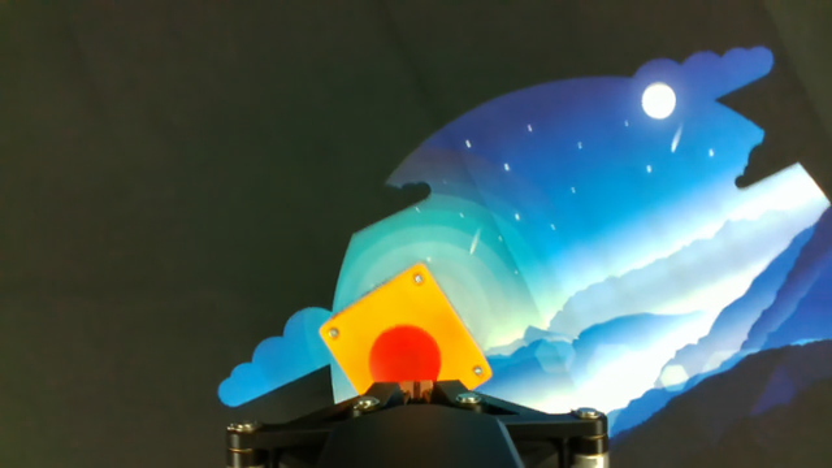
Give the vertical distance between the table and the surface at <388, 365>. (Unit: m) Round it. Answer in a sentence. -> Its height is 0.08 m.
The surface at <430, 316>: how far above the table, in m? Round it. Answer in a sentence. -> It's 0.06 m up.
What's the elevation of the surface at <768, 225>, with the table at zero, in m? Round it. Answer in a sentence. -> Its height is 0.00 m.
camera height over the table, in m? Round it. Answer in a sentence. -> The camera is at 0.39 m.
